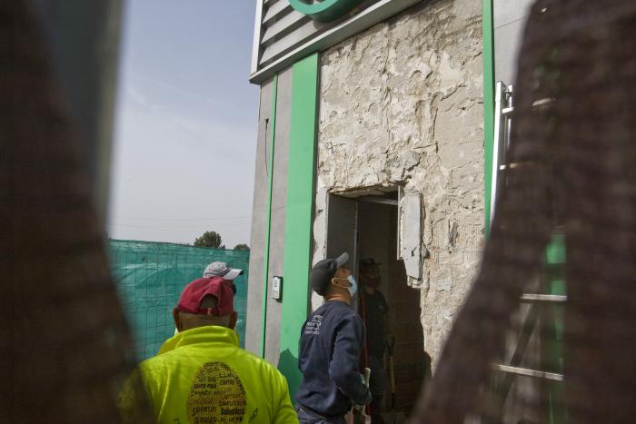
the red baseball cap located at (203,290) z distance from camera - 249 cm.
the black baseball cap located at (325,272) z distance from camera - 321 cm.
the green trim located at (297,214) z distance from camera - 394 cm.
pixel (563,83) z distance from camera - 112 cm.
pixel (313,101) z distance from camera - 393 cm.
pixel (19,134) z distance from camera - 103 cm.
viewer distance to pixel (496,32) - 294 cm.
